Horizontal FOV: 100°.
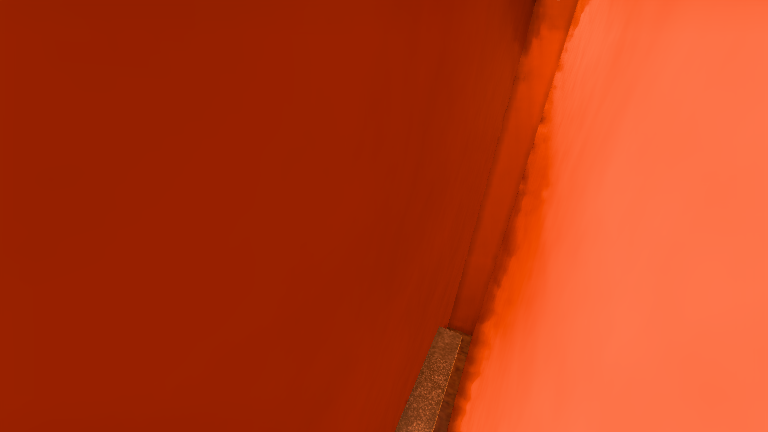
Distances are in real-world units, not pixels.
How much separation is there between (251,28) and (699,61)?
248 millimetres

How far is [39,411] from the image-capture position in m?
0.150

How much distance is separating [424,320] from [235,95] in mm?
1302

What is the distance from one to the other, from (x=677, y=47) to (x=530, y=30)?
233.3 cm

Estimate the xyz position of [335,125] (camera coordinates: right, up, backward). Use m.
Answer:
(-0.047, 0.088, -0.313)

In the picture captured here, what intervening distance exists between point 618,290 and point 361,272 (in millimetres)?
359

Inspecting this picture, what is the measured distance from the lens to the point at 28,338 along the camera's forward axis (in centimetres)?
13.9

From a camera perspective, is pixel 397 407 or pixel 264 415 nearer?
pixel 264 415

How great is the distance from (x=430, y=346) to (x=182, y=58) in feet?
6.784

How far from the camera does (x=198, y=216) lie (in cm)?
20.0

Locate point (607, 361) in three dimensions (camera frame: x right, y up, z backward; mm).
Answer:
(116, -75, -167)

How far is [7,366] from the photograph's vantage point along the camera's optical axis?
13.5cm

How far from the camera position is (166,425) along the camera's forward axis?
0.731 ft

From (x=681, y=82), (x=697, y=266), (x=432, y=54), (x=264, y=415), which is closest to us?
(x=697, y=266)

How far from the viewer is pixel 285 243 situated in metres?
0.292

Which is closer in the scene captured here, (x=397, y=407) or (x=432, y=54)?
(x=432, y=54)

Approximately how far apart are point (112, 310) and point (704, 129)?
297mm

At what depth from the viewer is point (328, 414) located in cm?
54.0

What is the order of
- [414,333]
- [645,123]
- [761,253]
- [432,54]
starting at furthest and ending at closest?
[414,333] > [432,54] > [645,123] > [761,253]

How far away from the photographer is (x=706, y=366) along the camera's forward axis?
100 mm

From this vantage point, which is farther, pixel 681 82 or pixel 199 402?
pixel 199 402

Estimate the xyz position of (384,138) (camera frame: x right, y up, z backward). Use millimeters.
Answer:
(1, 104, -433)

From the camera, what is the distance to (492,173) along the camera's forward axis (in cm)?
249.2
